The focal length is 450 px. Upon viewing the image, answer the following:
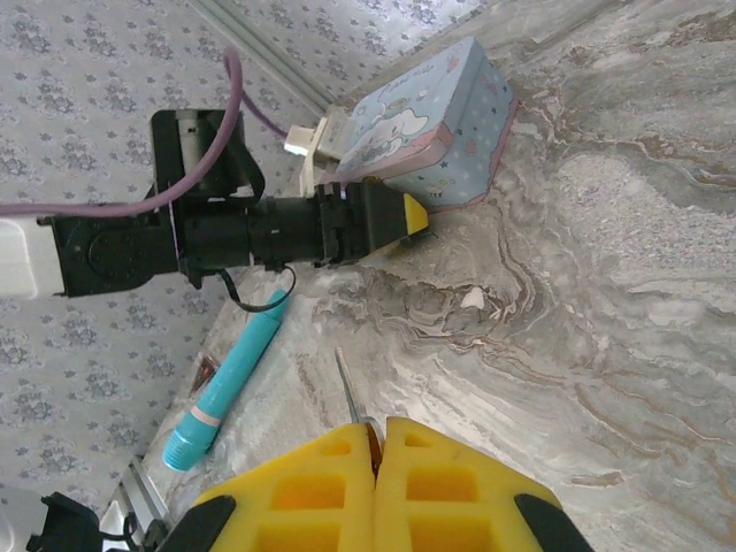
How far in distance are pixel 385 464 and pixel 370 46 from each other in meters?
0.764

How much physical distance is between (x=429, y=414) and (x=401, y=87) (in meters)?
0.309

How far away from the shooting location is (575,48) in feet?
1.295

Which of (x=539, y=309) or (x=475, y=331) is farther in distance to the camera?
(x=475, y=331)

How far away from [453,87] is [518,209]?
4.37 inches

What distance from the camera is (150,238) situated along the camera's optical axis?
11.72 inches

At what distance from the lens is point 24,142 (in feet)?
2.070

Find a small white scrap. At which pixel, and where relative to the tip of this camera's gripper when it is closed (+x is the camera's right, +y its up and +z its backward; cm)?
[472,299], offset (7.5, 1.7, -24.3)

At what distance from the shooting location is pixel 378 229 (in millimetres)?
346

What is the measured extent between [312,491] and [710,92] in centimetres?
33.2

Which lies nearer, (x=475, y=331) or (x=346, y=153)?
(x=475, y=331)

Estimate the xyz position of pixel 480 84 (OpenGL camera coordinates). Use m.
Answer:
(0.094, 0.163, -0.382)

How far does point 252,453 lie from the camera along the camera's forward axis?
45.5 centimetres

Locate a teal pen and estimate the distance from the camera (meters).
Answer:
(236, 374), 0.527 meters

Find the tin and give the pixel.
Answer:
(443, 109)

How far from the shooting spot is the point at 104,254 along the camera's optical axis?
285mm

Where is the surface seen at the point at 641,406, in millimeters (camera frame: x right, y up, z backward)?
(132, -64, -217)

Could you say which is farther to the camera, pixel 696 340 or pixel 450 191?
pixel 450 191

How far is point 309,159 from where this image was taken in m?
0.361

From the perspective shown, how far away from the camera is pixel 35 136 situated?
63.8 centimetres
